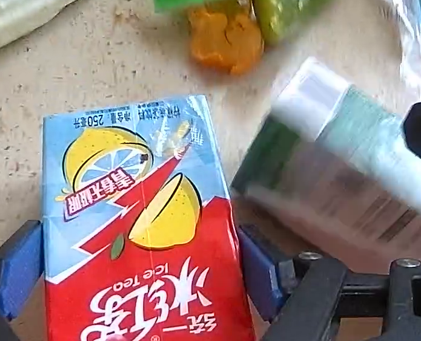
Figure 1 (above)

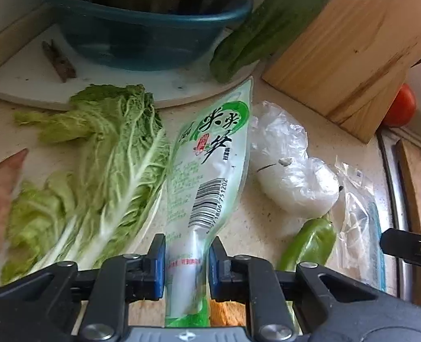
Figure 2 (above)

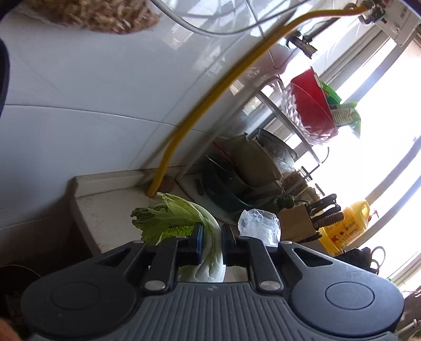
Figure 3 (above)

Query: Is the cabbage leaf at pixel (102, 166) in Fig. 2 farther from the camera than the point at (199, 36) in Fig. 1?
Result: No
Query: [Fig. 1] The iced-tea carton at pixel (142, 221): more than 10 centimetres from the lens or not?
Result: Yes
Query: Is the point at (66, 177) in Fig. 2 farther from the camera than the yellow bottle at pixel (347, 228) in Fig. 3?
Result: No
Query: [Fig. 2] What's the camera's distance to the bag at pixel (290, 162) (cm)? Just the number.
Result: 22.4
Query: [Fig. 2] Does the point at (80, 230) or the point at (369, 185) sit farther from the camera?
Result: point at (369, 185)
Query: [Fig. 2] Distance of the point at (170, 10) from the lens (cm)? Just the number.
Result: 25.9
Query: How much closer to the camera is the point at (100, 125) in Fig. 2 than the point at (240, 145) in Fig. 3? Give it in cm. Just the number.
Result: 33.5
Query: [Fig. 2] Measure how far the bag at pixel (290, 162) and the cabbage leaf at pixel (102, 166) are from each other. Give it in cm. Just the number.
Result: 13.4
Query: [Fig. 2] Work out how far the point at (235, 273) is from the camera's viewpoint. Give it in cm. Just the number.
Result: 9.9
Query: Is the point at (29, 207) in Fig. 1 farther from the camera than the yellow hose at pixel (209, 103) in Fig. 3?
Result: No
